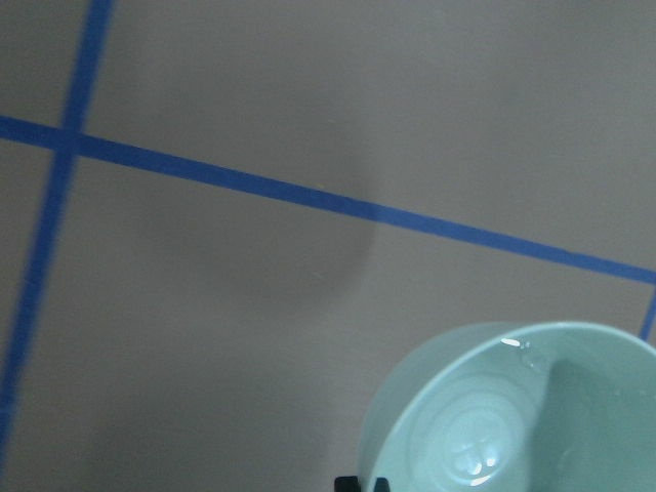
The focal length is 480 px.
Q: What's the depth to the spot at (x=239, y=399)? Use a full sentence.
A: The spot at (x=239, y=399) appears at a camera distance of 21.2 centimeters.
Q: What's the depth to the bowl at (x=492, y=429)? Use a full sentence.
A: The bowl at (x=492, y=429) appears at a camera distance of 18.6 centimeters.
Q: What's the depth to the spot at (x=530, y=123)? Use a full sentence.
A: The spot at (x=530, y=123) appears at a camera distance of 22.1 centimeters.
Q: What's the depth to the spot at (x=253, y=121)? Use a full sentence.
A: The spot at (x=253, y=121) appears at a camera distance of 19.1 centimeters.
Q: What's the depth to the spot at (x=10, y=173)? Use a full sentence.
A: The spot at (x=10, y=173) appears at a camera distance of 17.2 centimeters.
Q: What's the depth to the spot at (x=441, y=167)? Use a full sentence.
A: The spot at (x=441, y=167) appears at a camera distance of 21.5 centimeters.
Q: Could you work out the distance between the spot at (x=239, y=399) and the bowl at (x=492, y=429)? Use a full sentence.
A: A string stretched from the spot at (x=239, y=399) to the bowl at (x=492, y=429) would measure 10.7 centimeters.
